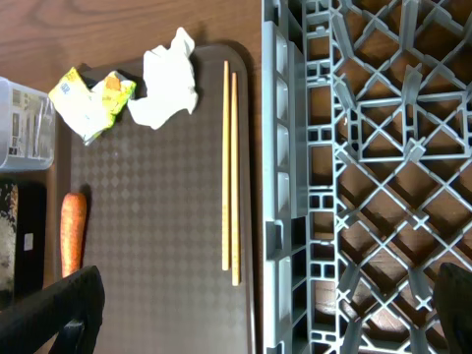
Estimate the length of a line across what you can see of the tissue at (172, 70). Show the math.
True size ≈ 12.2 cm
Endpoints: (153, 129), (185, 33)
Size in pixels = √((185 - 153)² + (129 - 33)²) = 101 px
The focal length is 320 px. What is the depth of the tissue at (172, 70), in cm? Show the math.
Distance from the camera = focal length · true size / size in pixels = 320 · 12.2 / 101 = 38.7 cm
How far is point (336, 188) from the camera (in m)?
0.31
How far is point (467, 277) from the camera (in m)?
0.07
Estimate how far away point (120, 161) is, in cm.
42.1
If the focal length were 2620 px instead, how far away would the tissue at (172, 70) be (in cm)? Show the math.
Distance from the camera = focal length · true size / size in pixels = 2620 · 12.2 / 101 = 316.5 cm
